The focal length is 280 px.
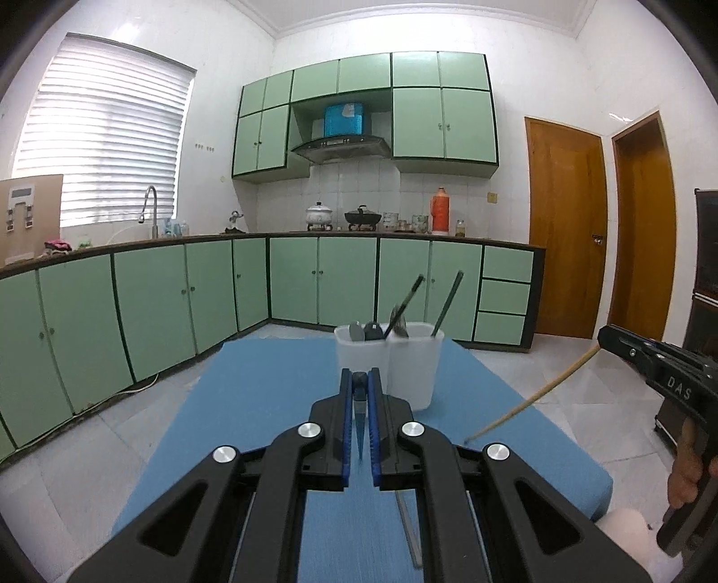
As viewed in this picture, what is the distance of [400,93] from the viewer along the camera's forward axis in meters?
1.63

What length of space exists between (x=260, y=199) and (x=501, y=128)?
8.199ft

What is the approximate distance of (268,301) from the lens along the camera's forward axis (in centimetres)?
226.6

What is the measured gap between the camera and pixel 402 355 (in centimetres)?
35.8

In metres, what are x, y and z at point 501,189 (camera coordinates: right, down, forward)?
(1.221, -0.981, 1.969)

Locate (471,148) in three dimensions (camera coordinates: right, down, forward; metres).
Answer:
(0.801, -1.104, 1.602)

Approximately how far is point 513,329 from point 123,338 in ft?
7.81

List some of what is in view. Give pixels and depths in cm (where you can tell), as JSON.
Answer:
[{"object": "wooden chopstick", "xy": [533, 398]}, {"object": "white utensil holder", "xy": [406, 358], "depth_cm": 36.0}, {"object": "blue bench", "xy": [251, 403], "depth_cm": 38.6}]

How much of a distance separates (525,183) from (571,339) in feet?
4.86

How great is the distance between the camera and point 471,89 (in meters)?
1.46

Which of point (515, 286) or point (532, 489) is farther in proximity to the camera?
point (515, 286)

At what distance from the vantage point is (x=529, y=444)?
290 mm

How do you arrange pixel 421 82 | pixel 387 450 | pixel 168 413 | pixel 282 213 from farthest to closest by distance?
pixel 282 213, pixel 421 82, pixel 168 413, pixel 387 450

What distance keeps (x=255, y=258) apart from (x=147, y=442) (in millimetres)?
1571

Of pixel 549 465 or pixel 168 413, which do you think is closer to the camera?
pixel 549 465

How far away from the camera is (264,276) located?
2174 mm

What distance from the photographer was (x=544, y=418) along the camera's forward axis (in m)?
0.34

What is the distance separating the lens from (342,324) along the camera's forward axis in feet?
6.97
